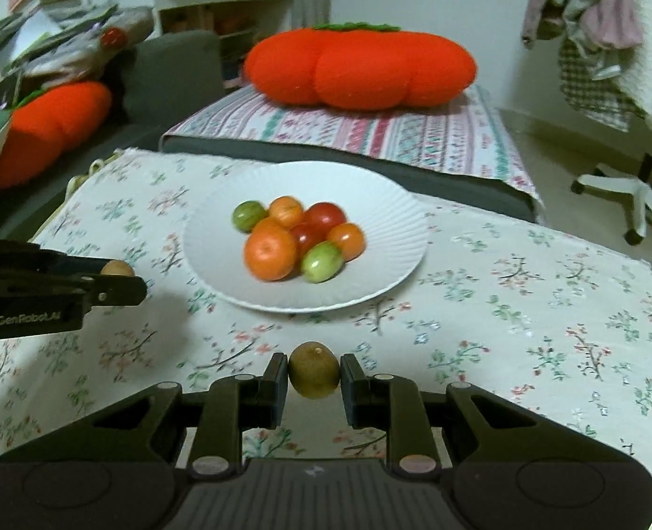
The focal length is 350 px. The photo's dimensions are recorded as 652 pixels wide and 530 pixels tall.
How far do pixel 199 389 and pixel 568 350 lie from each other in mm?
298

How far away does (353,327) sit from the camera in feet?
0.872

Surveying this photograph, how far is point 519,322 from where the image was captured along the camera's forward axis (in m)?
0.267

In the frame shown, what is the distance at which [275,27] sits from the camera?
160.2cm

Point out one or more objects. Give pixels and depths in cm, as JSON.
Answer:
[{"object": "similar olive-brown fruit", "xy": [314, 369], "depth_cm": 13.0}, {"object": "white ribbed plate", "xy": [392, 224], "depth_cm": 31.6}]

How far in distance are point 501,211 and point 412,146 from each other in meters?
0.137

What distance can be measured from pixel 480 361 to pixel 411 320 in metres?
0.065

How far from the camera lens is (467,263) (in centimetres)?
32.5

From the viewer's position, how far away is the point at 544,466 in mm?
48

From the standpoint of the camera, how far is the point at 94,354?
0.781 ft

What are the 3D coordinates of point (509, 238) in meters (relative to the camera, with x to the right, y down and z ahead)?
(0.203, -0.031, 0.351)

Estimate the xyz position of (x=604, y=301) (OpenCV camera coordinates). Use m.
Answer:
(0.294, 0.034, 0.282)

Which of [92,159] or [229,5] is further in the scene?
[229,5]

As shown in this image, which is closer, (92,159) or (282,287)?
(282,287)

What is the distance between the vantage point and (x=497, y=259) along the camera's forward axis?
329 mm

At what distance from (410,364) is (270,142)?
1.129 ft

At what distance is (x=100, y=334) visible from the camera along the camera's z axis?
0.253 metres

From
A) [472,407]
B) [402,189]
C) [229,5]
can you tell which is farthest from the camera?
[229,5]
